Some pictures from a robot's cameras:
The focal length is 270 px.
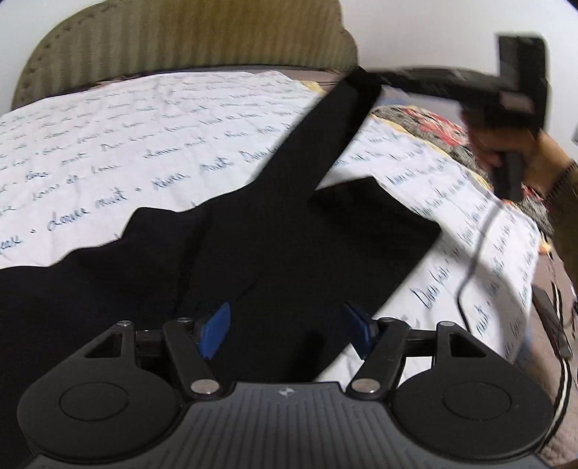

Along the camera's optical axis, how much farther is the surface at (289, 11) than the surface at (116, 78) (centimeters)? About 29.5 cm.
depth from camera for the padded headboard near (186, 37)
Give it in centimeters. About 85.4 cm.
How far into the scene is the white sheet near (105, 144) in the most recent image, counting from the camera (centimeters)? About 30.8 cm.
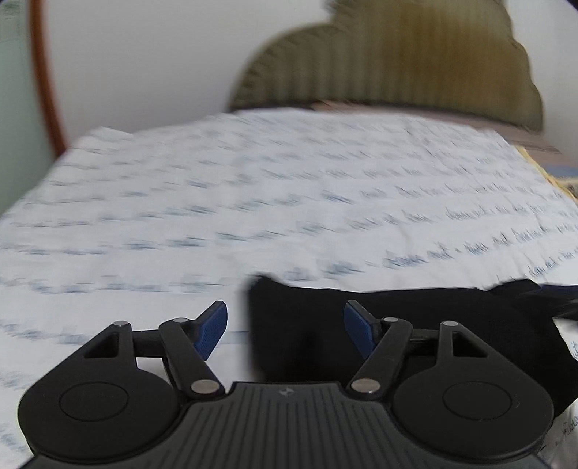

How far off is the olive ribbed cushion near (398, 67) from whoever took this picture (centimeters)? About 92.4 cm.
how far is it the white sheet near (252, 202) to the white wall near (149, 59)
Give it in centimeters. About 85.4 cm.
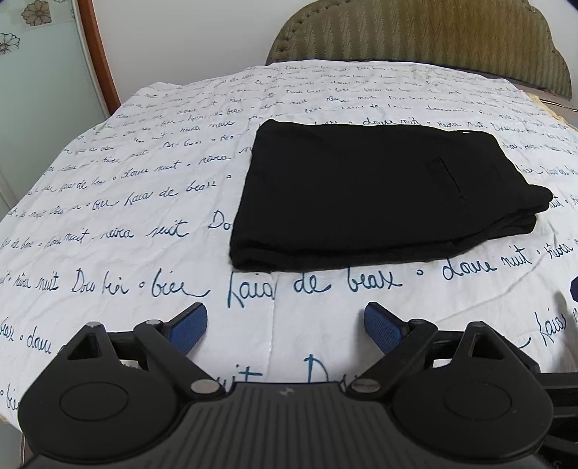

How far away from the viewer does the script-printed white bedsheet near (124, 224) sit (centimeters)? About 25.4 cm.
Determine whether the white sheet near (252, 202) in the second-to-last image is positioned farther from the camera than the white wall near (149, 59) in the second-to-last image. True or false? False.
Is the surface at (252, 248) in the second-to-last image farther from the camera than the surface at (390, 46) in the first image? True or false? False.
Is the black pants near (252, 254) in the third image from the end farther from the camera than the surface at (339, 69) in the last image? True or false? False.
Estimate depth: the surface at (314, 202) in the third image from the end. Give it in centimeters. About 27.2 cm.
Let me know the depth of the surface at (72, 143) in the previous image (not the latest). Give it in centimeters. About 85.2 cm.
